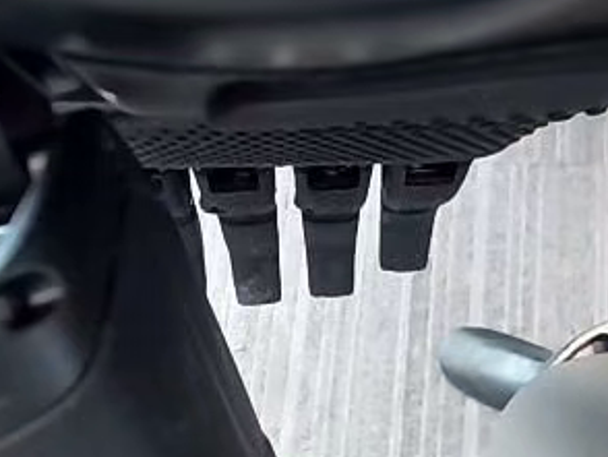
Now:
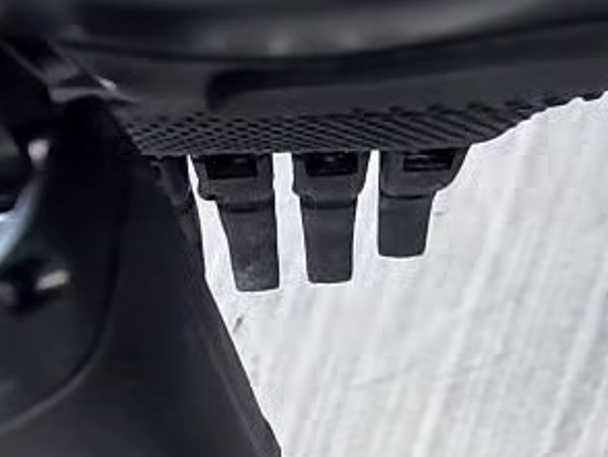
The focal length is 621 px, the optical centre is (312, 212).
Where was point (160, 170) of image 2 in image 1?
on the gripper
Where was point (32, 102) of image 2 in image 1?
on the gripper
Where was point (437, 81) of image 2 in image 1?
on the gripper
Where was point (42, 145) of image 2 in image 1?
on the gripper
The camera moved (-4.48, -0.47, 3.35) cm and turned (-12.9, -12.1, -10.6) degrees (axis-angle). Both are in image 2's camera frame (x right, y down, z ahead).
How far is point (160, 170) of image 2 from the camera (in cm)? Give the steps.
Same point in image 1: it moves with the camera, so can't triangulate
Depth ≈ 10.6 cm
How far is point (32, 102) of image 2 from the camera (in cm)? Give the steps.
Same point in image 1: it moves with the camera, so can't triangulate
Depth ≈ 5.8 cm
